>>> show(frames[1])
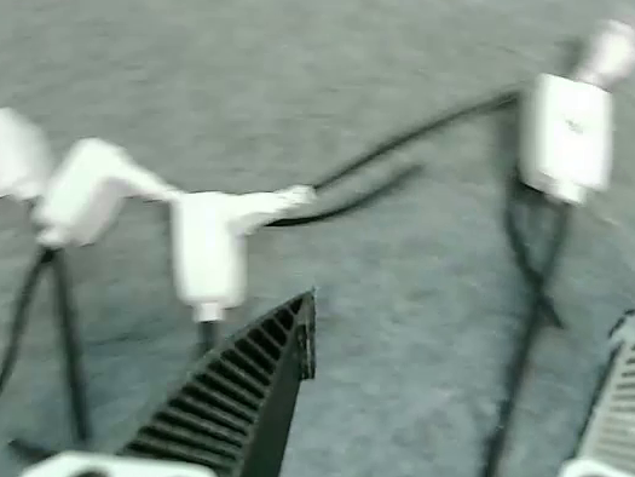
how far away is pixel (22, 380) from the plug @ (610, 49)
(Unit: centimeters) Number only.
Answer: 31.0
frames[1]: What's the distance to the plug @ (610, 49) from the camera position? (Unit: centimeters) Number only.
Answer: 25.0
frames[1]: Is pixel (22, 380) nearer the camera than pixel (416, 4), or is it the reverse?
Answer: pixel (22, 380)
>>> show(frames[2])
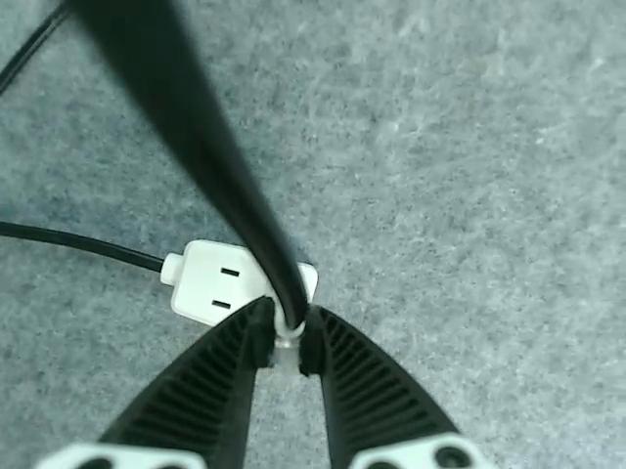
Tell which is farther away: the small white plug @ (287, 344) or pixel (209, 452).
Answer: small white plug @ (287, 344)
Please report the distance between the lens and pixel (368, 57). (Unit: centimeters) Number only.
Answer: 13.2
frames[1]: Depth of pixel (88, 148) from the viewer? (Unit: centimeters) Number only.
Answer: 27.2
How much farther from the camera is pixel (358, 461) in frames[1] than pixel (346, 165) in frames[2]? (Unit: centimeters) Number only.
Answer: 7.1
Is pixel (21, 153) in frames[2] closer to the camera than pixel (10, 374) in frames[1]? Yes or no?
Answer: Yes
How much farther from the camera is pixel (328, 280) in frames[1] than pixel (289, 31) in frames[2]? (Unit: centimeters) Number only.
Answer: 11.3
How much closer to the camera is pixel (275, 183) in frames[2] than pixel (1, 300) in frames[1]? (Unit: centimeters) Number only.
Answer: 13.7
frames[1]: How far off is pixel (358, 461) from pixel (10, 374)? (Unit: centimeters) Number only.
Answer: 16.4
